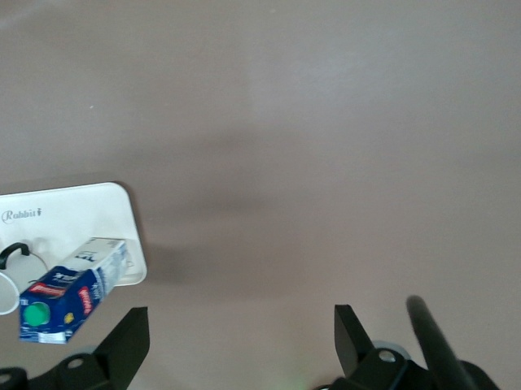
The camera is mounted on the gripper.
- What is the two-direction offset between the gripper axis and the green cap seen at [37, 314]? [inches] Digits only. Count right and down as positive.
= [-12.1, 5.5]
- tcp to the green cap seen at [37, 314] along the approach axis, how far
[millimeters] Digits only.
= 267
